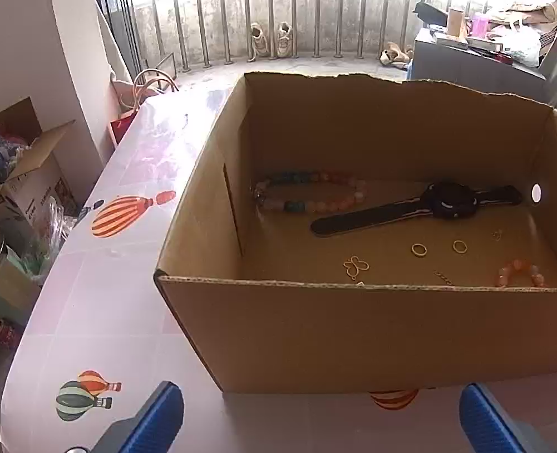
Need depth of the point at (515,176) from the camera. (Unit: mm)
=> 304 mm.
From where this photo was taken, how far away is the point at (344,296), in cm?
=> 11.5 cm.
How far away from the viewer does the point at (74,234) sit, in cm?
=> 32.9 cm.
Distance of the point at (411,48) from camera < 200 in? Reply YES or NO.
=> YES.
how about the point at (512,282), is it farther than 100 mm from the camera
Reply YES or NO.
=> YES.
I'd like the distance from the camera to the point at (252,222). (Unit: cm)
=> 30.0 cm.
